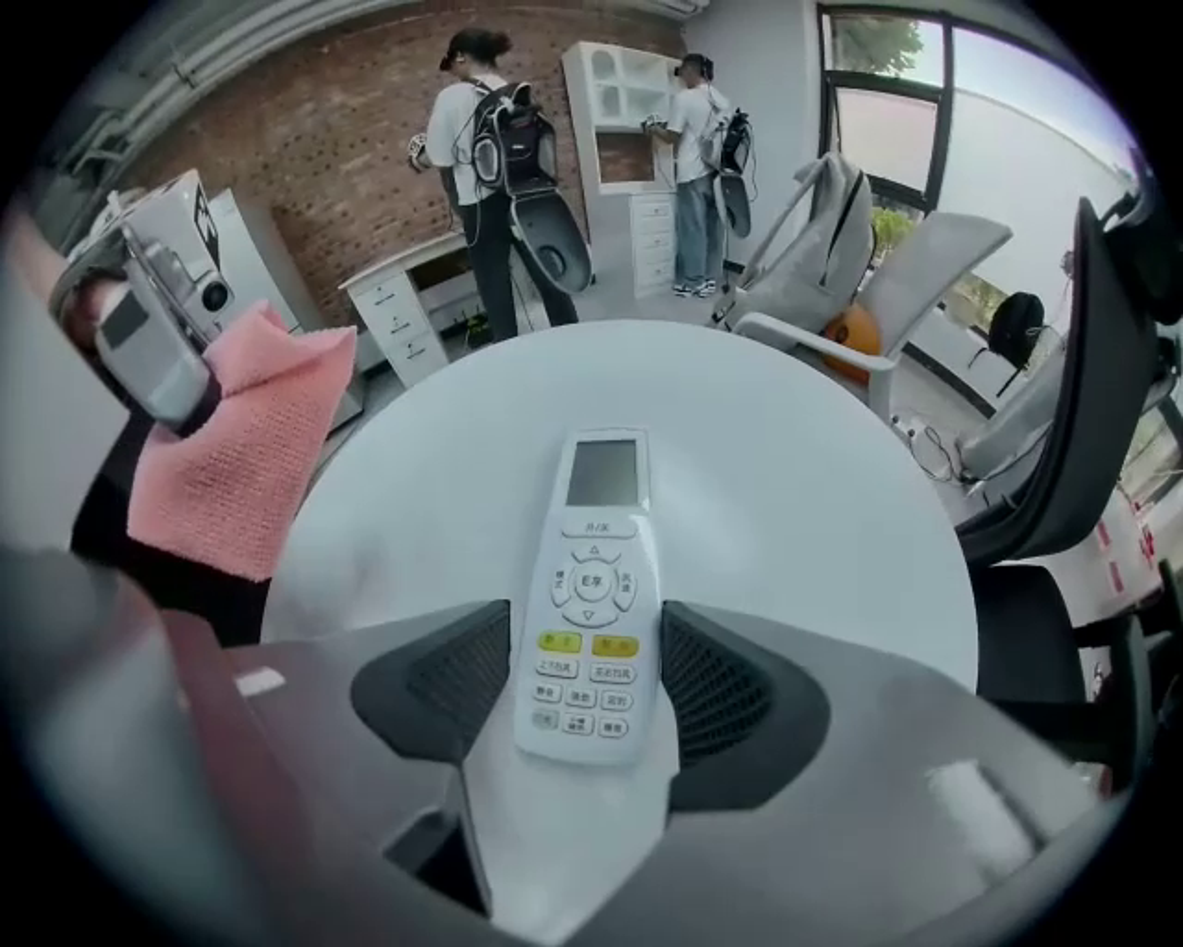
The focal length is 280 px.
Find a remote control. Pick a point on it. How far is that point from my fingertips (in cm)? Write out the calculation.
Where the fingertips would meet: pixel (571, 598), depth ≈ 10.7 cm
Remote control: pixel (585, 696), depth ≈ 7.6 cm
Ahead = object depth − fingertip depth = 7.6 − 10.7 = -3.1 cm
Right of the fingertips ≈ 0.6 cm
Down from the fingertips ≈ 2.2 cm
Distance = √(ahead² + right² + down²) = √((-3.1)² + 0.6² + 2.2²) = 3.8 cm
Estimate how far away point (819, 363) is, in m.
0.463
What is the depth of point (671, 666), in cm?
7.8
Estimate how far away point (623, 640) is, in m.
0.085
